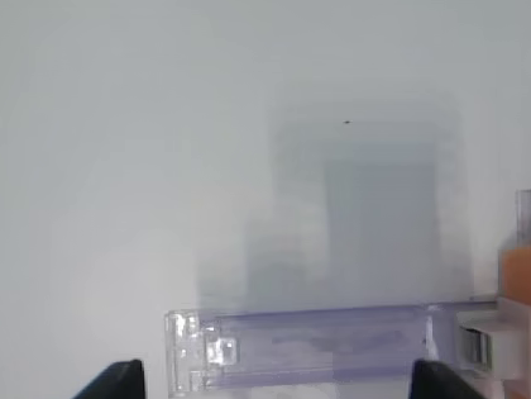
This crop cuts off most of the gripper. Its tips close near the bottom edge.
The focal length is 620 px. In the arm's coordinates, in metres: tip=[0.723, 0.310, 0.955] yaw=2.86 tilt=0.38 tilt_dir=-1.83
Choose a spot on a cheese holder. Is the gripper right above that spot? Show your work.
Cheese holder: at (310, 347)
Going straight down, the gripper lands at: (276, 304)
Error right in the picture ~ 0.015 m
Error up in the picture ~ -0.021 m
Picture right, in the arm's axes = (cos(yaw), sin(yaw)) = (cos(2.86), sin(2.86)) = (-0.961, 0.278)
Picture up, in the arm's axes = (-sin(yaw), cos(yaw)) = (-0.278, -0.961)
Move = error right * picture right + error up * picture up = 0.015 * (-0.961, 0.278) + (-0.021) * (-0.278, -0.961) = (-0.009, 0.024) m
Target = tip + move = (0.723, 0.310) + (-0.009, 0.024) = (0.714, 0.334) m
Length of the move = sqrt((-0.009)**2 + 0.024**2) = 0.026 m
Lined up (within 0.02 m)? 0.026 >= 0.02, so no
